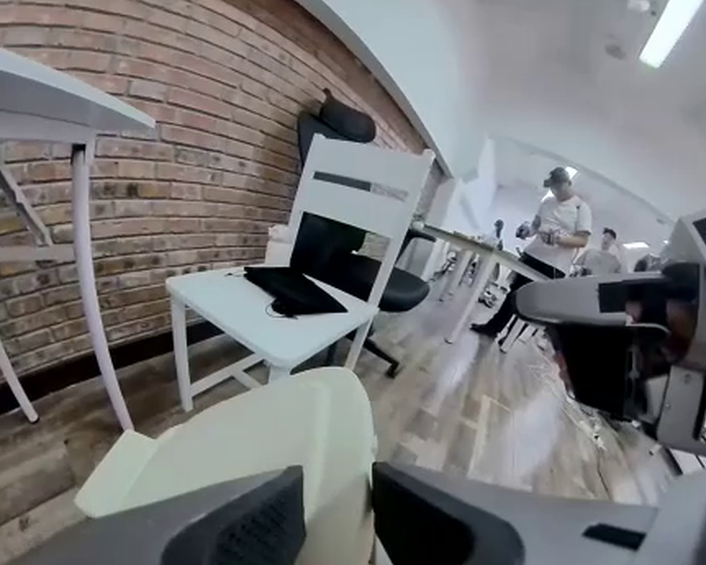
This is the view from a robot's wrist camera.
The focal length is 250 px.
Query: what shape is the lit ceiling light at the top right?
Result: Long, thin rectangle
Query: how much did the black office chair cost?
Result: Can't tell from the photo
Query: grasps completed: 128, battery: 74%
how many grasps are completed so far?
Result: 128 grasps
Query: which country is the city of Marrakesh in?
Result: Morocco
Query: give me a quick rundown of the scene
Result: It's a bright indoor workspace with a wood-look floor, a brick wall on the left and white tables. A white chair with a black item on its seat stands in front of a black office chair, and the gripper is holding something pale in the foreground. Further back, a person in a cap and light T-shirt stands by a table.
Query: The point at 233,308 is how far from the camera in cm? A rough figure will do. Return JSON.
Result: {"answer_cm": 43}
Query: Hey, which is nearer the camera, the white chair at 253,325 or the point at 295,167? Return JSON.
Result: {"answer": "white chair at 253,325"}
